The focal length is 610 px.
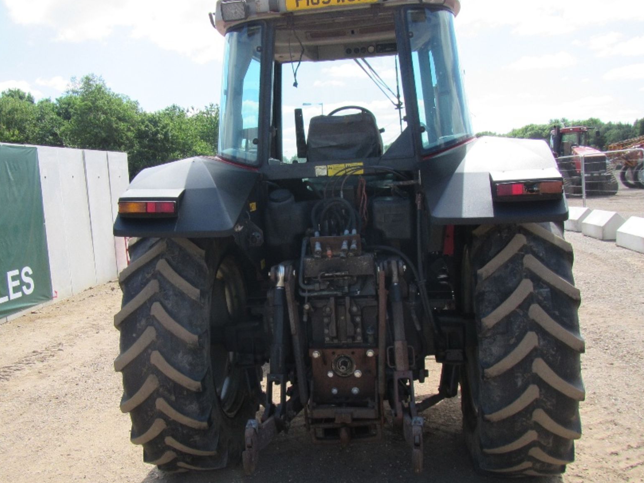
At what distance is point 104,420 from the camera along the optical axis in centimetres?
458

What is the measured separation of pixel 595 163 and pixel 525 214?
20.0m

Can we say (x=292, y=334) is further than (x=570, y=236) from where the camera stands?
No

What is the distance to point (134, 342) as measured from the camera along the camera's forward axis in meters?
2.98

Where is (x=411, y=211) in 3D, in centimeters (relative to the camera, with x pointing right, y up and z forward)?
(48, 16, 333)

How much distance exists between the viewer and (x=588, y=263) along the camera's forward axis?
9.58 metres

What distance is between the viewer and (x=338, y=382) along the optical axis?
301cm

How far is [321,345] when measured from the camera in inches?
118

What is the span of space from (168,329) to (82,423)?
2.16 m

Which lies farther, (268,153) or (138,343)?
(268,153)

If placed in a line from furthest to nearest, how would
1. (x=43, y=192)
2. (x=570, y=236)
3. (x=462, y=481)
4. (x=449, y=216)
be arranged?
(x=570, y=236) → (x=43, y=192) → (x=462, y=481) → (x=449, y=216)

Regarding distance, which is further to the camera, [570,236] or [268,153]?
[570,236]

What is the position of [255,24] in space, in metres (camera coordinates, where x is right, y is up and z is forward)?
(-0.39, 1.27, 3.61)

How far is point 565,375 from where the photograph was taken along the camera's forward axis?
109 inches

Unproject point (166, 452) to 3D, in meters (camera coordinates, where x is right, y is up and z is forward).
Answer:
(-0.80, -1.09, 3.07)

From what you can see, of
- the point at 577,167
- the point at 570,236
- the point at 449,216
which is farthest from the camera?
the point at 577,167

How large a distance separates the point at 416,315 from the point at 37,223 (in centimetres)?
785

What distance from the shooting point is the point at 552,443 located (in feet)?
9.32

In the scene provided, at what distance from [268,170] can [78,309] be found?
21.6 ft

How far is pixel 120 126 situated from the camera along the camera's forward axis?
28.3m

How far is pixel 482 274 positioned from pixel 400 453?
1.35 m

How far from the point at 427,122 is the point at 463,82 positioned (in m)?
0.46

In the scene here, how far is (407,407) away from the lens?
112 inches
